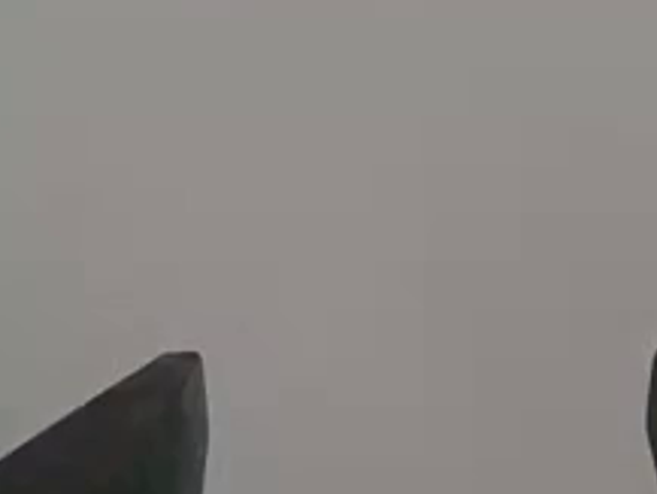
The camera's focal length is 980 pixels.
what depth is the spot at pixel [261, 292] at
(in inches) About 8.2in
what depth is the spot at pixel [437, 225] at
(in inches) About 8.7in
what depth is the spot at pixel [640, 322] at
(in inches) About 8.6in
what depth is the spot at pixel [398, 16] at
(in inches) About 9.6in
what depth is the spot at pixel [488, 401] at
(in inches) About 8.1in
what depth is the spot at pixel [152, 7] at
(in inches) About 9.2in
